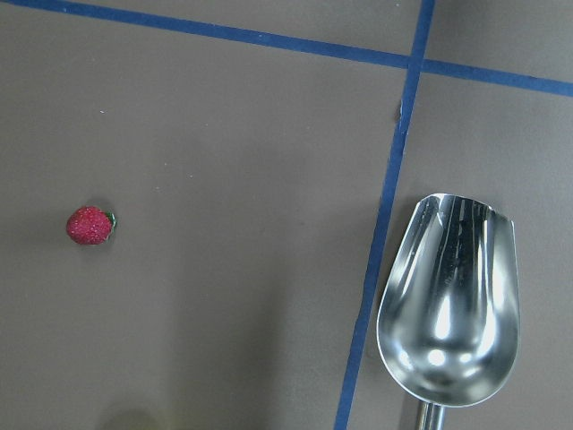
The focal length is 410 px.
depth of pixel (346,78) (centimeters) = 32.1
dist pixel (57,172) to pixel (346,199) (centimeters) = 23.8
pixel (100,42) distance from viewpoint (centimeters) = 33.6
